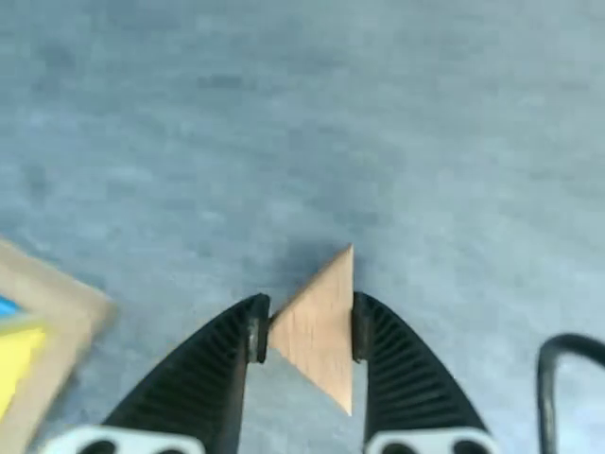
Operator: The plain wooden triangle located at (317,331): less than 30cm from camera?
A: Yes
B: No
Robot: A
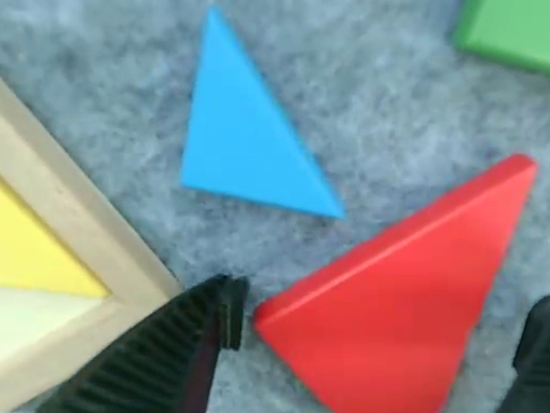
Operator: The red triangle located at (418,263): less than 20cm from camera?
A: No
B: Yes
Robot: B
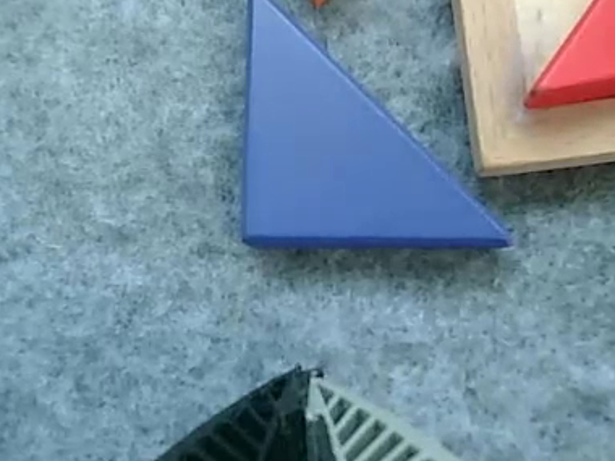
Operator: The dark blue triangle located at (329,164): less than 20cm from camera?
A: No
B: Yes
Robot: B
